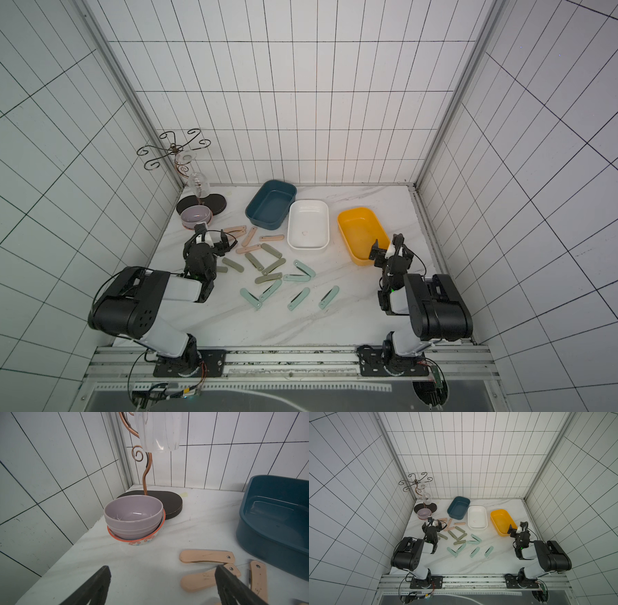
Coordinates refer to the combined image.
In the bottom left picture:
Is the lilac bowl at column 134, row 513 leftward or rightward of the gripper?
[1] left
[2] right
[1]

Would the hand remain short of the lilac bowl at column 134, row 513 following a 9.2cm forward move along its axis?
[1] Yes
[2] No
[1]

